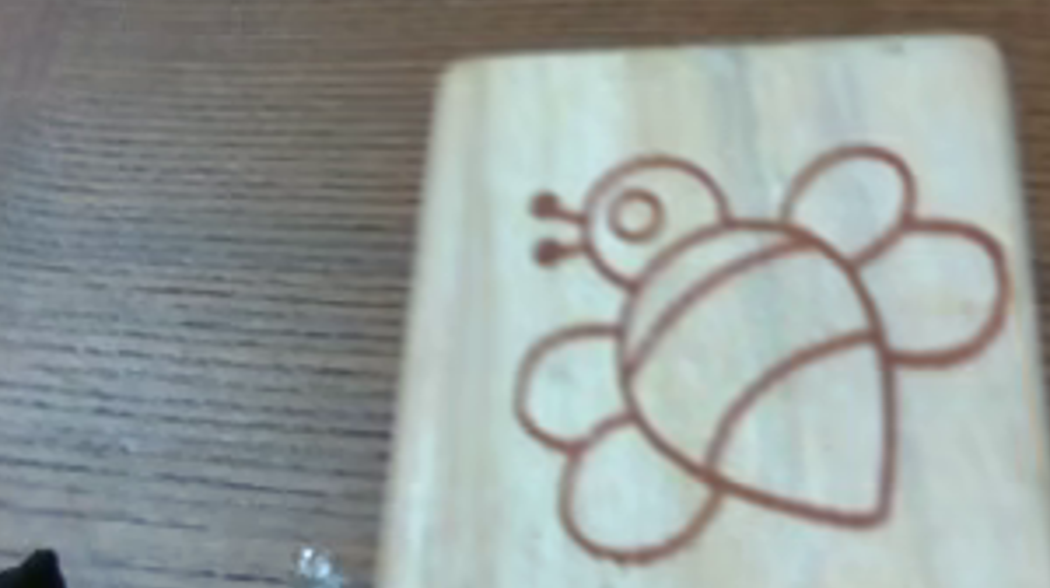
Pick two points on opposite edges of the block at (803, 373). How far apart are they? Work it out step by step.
Real size ≈ 3.1 cm
Edge pixels: (401, 390), (1041, 364)
Size in the image = √((1041 − 401)² + (390 − 364)²) = 641 px
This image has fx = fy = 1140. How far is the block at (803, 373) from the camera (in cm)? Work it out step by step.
Depth = focal length × real size ÷ size in the image = 1140 × 3.1 ÷ 641 = 5.5 cm
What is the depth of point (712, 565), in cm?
5.2
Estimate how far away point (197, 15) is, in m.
0.187
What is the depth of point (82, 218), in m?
0.173
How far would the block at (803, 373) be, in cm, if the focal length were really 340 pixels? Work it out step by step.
Depth = focal length × real size ÷ size in the image = 340 × 3.1 ÷ 641 = 1.6 cm
